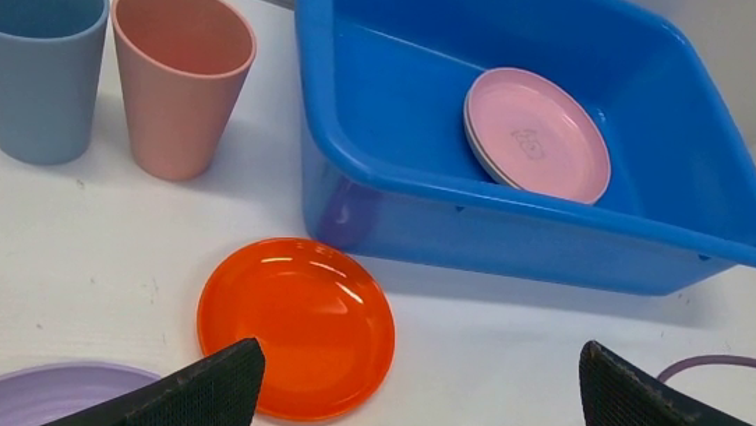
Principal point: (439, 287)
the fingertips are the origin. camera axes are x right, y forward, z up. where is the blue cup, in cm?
(-24.5, 20.0, 20.0)
